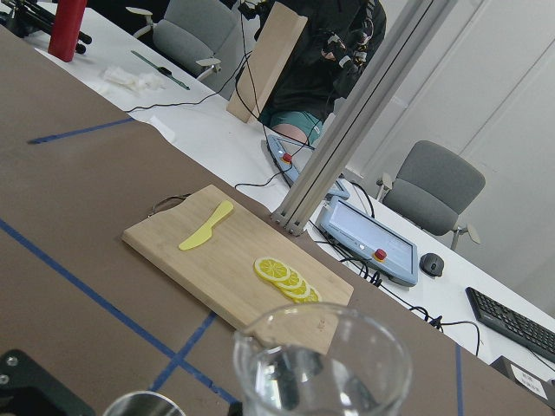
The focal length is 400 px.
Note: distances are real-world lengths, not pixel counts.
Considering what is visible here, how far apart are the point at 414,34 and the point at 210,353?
53.4 centimetres

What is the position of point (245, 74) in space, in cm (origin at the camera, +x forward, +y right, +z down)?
(136.9, -11.2, -45.3)

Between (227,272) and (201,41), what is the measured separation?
7.170 feet

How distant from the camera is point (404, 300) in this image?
1.00 m

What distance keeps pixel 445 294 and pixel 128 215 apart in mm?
910

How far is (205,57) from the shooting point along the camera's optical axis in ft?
7.84

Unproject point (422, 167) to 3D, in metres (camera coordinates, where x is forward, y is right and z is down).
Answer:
(2.189, 0.787, -0.213)

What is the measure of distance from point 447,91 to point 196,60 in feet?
4.89

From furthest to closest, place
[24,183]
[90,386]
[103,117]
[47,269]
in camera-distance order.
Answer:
[103,117]
[24,183]
[47,269]
[90,386]

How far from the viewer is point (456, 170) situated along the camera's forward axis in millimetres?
2155

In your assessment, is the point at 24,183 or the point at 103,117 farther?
the point at 103,117

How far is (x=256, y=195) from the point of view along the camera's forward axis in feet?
3.49

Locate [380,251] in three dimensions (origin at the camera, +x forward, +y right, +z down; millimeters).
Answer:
(1034, 262, 117)

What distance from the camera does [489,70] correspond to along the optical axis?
7.375 ft

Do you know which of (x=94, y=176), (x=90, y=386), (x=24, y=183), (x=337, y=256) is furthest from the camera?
(x=337, y=256)

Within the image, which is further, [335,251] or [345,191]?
[345,191]

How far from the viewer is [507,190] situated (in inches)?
96.38

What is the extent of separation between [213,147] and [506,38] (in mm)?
1895

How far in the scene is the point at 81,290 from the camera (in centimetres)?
47.6

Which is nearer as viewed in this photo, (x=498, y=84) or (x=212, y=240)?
(x=212, y=240)

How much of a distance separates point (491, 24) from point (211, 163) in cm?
192.7

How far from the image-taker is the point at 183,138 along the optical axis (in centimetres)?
111.9

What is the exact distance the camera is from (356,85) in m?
0.66
